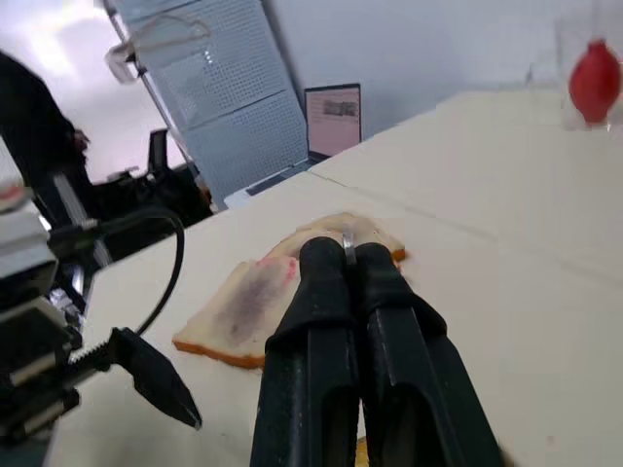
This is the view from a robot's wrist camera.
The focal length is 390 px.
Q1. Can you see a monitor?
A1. Yes.

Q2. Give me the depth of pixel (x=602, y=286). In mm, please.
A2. About 256 mm.

